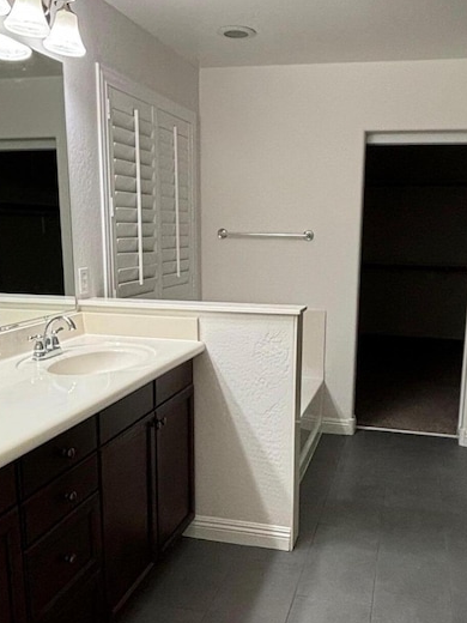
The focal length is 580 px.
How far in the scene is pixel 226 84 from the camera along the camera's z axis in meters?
3.71

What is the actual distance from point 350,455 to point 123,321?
1690mm

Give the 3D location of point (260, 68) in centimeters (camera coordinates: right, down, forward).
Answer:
(17, -148, 363)

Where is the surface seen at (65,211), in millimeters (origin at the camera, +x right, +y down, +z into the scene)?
(-687, -405, 2444)

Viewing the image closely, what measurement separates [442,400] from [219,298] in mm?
1985

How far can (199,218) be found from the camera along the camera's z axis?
12.6 feet

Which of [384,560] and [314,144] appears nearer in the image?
[384,560]

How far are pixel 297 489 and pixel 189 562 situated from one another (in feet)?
1.79

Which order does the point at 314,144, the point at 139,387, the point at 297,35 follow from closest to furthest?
the point at 139,387 < the point at 297,35 < the point at 314,144

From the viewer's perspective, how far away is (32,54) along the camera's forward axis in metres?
2.24

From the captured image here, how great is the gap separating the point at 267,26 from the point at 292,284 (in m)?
1.50

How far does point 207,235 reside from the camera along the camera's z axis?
3.87 m

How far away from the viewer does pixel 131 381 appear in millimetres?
1827

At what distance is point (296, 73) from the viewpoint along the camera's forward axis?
11.7 ft

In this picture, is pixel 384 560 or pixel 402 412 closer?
pixel 384 560

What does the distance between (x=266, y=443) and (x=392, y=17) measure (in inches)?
80.5

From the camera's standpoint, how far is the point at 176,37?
312cm

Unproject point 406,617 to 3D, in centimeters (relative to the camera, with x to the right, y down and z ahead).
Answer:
(62, 109, 196)

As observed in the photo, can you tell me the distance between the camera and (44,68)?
229 centimetres

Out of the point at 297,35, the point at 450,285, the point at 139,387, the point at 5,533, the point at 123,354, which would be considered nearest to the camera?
the point at 5,533

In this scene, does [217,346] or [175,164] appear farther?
[175,164]

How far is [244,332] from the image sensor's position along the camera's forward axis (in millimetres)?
2338

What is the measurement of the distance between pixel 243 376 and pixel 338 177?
1739 millimetres
